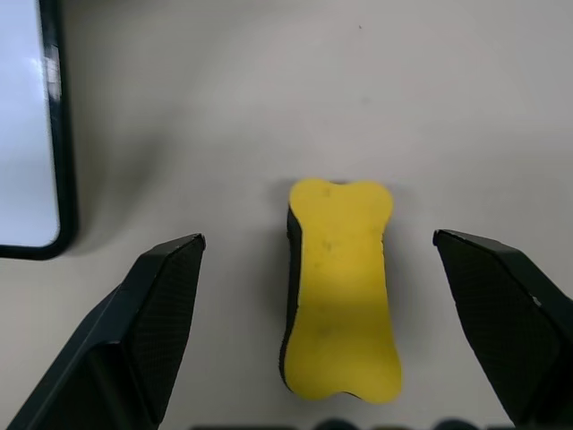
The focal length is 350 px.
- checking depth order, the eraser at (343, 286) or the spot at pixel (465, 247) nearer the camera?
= spot at pixel (465, 247)
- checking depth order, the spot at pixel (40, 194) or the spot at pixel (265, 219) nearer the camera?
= spot at pixel (40, 194)
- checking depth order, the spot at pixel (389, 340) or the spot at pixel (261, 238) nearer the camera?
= spot at pixel (389, 340)
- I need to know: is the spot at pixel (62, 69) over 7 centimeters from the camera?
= yep
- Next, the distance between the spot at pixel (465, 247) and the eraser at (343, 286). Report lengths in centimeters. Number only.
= 3.7
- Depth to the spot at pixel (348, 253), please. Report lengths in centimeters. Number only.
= 11.3
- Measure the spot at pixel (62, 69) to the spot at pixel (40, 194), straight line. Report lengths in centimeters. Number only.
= 3.9
